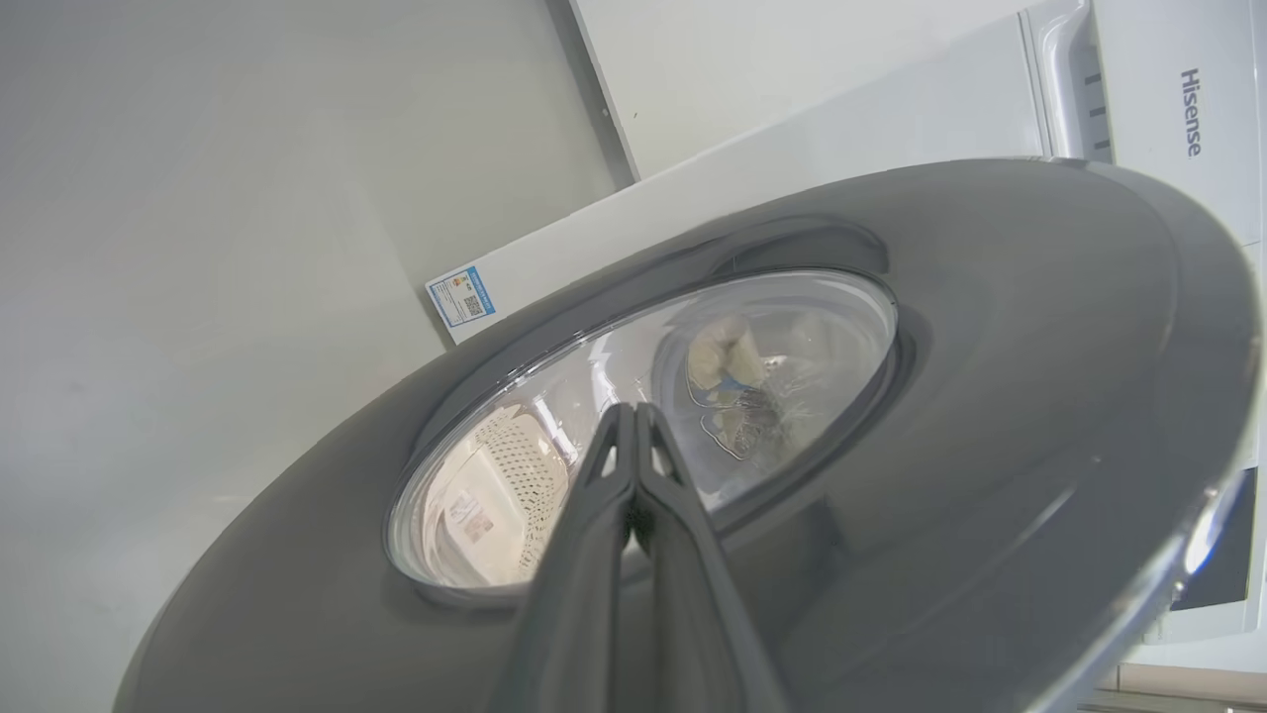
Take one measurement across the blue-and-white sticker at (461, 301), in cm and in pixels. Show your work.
Actual size ≈ 6.7 cm
Edge pixels: (450, 275), (470, 320)
Apparent size = √((470 − 450)² + (320 − 275)²) = 49 px
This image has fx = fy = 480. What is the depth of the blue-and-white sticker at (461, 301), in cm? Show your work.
Depth = focal length × actual size ÷ apparent size = 480 × 6.7 ÷ 49 = 65.6 cm
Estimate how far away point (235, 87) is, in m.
0.584
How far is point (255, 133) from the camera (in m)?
0.595
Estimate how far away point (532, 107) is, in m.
1.039
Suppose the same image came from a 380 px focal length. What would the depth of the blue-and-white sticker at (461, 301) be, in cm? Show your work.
Depth = focal length × actual size ÷ apparent size = 380 × 6.7 ÷ 49 = 52.0 cm
